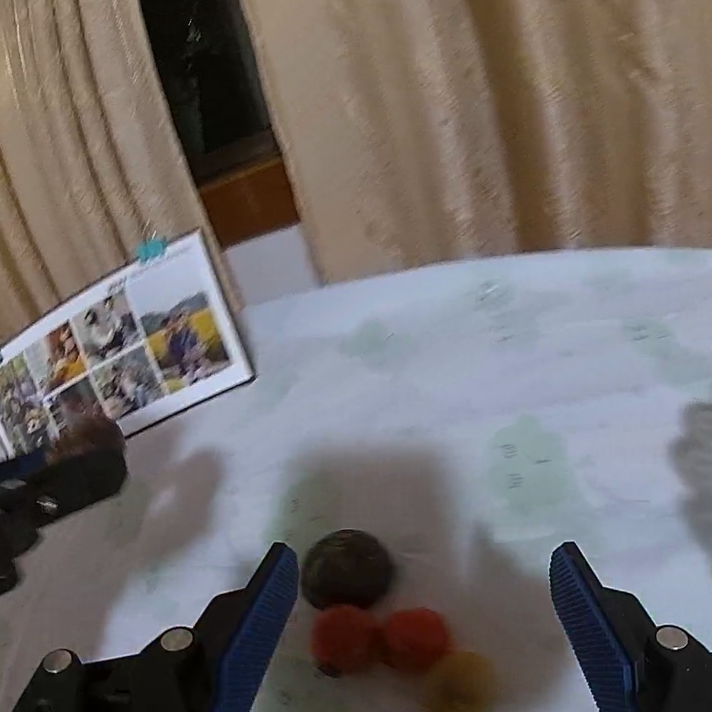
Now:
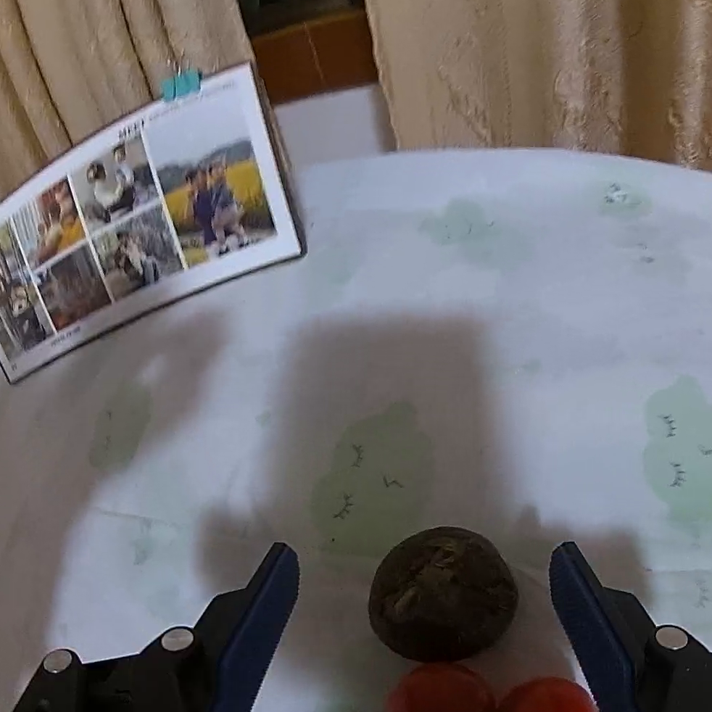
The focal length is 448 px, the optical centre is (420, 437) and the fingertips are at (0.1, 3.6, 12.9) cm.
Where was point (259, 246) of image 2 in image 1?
[220, 374]
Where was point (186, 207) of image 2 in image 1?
[164, 346]
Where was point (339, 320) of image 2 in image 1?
[281, 422]
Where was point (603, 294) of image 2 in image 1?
[467, 372]
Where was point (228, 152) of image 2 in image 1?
[190, 303]
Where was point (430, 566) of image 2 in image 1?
[329, 546]
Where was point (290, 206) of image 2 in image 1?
[241, 341]
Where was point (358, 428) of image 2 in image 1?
[294, 489]
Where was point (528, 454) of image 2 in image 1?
[406, 487]
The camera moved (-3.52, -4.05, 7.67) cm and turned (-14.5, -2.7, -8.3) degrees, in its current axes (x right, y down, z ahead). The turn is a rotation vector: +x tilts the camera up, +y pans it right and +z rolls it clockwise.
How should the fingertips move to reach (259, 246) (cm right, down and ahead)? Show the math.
Match in image 1: (220, 374)
Lens distortion: too large to triangulate
Estimated depth ≈ 25.9 cm
Right of the camera ≈ -10.5 cm
Down from the camera ≈ -12.4 cm
Offset = (right, down, depth) - fingertips = (-10.5, -12.4, 25.9) - (0.1, 3.6, 12.9) = (-10.6, -16.0, 13.0) cm
Between the fingers? no
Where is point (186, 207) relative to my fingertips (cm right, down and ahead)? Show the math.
Match in image 1: (164, 346)
Lens distortion: too large to triangulate
Estimated depth ≈ 23.3 cm
Right of the camera ≈ -15.2 cm
Down from the camera ≈ -14.9 cm
Offset = (right, down, depth) - fingertips = (-15.2, -14.9, 23.3) - (0.1, 3.6, 12.9) = (-15.3, -18.5, 10.4) cm
Between the fingers? no
